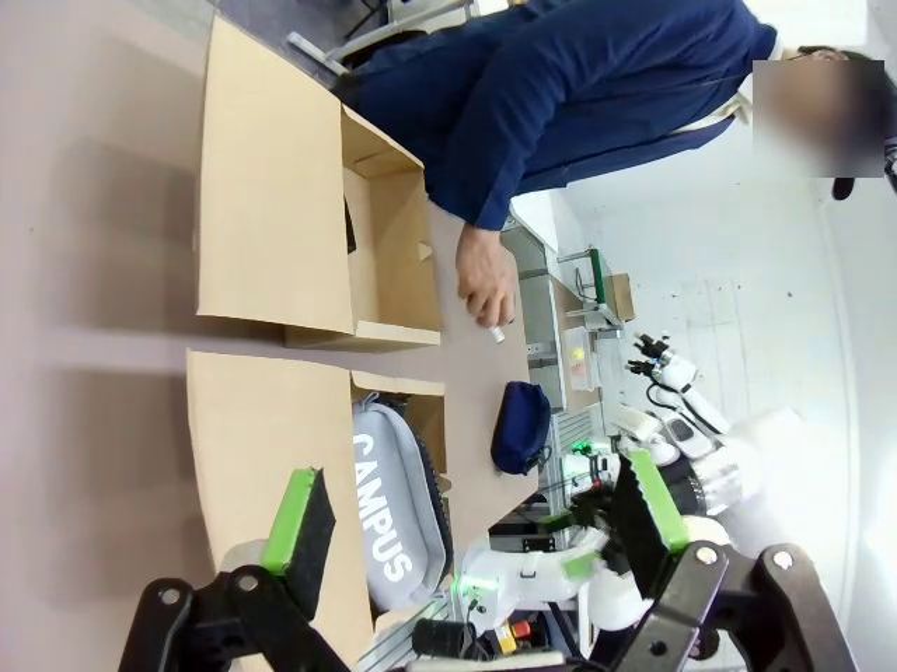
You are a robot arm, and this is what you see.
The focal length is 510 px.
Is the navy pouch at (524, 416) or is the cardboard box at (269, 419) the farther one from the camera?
The navy pouch
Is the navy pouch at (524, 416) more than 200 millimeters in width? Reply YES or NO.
NO
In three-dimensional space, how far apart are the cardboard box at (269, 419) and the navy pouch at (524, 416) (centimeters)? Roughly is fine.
Roughly 76 centimeters
